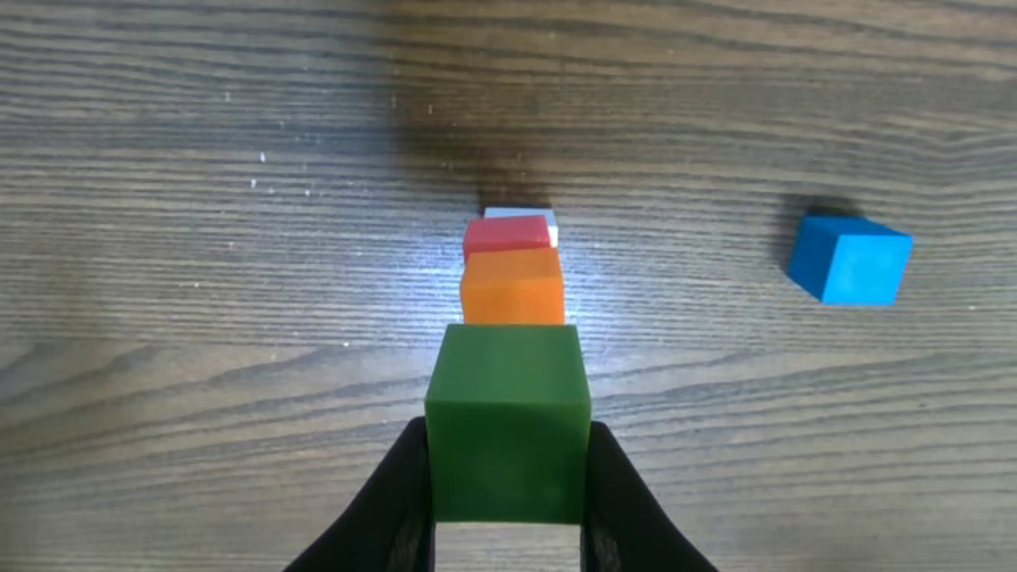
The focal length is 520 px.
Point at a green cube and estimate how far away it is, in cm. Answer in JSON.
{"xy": [506, 404], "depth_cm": 8.1}
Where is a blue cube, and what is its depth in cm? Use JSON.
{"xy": [852, 253], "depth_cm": 17.8}
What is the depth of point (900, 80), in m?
0.183
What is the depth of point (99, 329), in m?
0.221
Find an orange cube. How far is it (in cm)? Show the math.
Pixel: (514, 283)
Edge pixels: (461, 286), (563, 286)
Apparent size = 563 - 461 = 102 px
Actual size ≈ 2.5 cm
Depth = focal length · actual size / apparent size = 520 · 2.5 / 102 = 12.7 cm
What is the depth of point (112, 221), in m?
0.203
